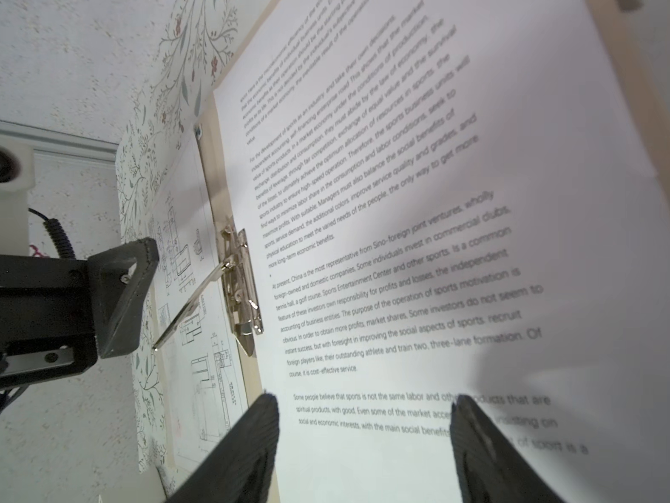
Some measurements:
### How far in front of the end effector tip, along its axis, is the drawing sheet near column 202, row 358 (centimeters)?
~14.1 centimeters

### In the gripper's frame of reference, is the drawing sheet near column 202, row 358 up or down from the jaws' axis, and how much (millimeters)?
down 126 millimeters

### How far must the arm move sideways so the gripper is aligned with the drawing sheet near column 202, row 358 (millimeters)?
left 156 millimeters

